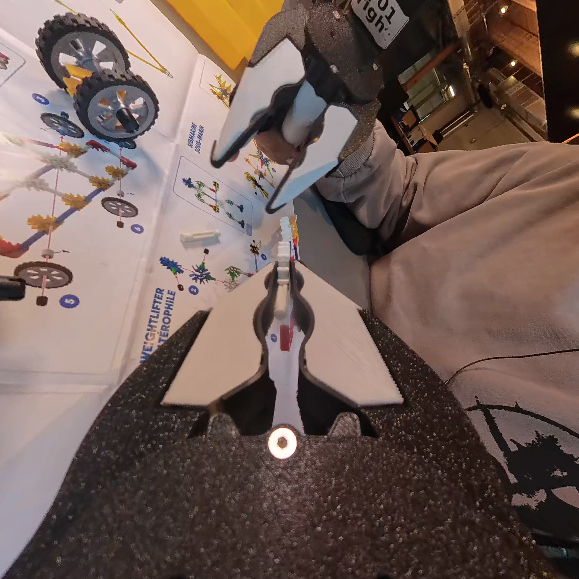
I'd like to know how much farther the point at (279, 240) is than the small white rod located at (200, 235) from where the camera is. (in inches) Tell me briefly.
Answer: Around 2.9 inches, I think.
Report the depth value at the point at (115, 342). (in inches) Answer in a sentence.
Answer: It's about 4.7 inches away.
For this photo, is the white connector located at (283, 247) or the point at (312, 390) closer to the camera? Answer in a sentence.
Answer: The point at (312, 390) is the nearer one.
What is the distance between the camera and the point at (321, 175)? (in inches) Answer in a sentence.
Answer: Its depth is about 6.8 inches.
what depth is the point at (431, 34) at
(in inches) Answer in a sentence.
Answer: Its depth is about 33.9 inches.
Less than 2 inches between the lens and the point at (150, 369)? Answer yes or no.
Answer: No.
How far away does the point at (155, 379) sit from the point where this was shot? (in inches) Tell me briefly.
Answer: 2.7 inches.
